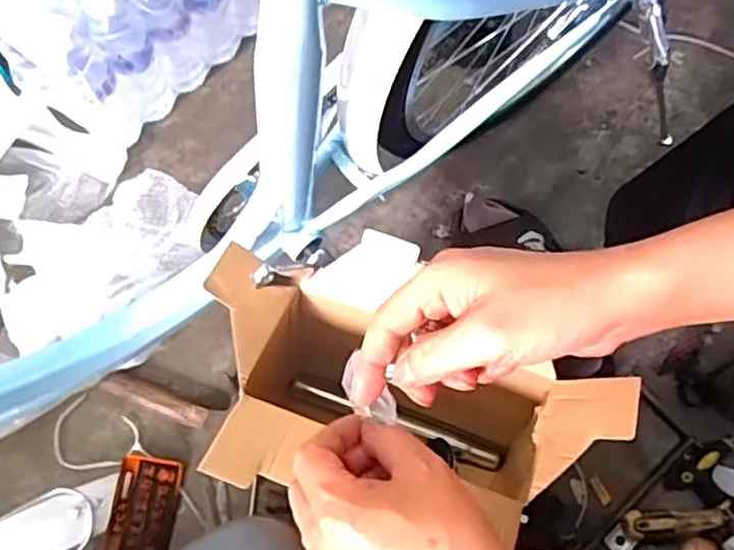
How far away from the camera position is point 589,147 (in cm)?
95.7

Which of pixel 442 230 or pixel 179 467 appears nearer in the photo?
pixel 179 467

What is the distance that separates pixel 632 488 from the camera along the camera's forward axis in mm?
782

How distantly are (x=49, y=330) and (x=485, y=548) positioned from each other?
618 millimetres

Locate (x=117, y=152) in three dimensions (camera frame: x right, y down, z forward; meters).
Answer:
(-0.330, -0.161, 0.935)

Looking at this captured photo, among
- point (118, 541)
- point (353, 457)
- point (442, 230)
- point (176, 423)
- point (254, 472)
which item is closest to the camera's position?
point (353, 457)

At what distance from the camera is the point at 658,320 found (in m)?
0.340

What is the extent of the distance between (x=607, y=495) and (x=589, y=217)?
35.4 cm

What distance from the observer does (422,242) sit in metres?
0.919

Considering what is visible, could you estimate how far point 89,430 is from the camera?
0.813 meters

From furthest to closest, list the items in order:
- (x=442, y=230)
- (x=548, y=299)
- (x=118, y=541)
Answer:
(x=442, y=230)
(x=118, y=541)
(x=548, y=299)

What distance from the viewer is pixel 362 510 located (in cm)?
33.3

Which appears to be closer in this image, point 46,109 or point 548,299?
point 548,299

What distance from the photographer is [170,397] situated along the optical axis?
0.807m

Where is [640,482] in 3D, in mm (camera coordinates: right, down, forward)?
(312, 237, 783)

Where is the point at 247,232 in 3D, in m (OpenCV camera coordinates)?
(-0.110, -0.039, 0.648)

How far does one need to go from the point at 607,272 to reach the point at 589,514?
53.5cm

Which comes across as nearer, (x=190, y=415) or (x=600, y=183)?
(x=190, y=415)

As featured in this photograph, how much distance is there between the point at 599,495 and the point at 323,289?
40.4 cm

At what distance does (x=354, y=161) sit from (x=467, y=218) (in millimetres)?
211

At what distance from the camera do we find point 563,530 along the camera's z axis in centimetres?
73.6

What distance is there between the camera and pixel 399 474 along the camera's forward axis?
14.00 inches

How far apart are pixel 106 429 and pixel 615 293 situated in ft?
2.187
